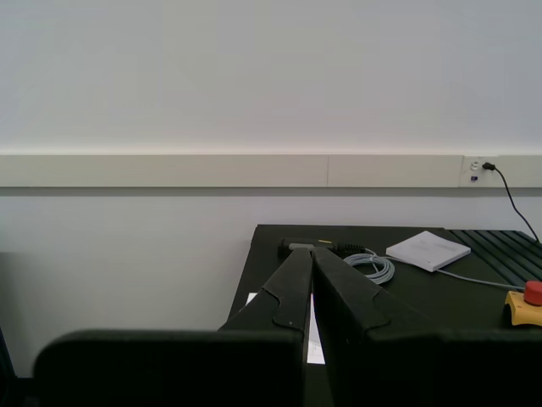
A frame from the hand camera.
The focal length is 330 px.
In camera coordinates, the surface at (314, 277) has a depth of 87 mm.
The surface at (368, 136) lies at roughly 1083 mm from the camera.
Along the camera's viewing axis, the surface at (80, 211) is 1207 mm out.
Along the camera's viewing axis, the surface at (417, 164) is 1090 mm out.
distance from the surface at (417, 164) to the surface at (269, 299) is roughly 1131 mm
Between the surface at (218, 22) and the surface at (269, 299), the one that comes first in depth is the surface at (269, 299).
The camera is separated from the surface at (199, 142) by 1107 mm.
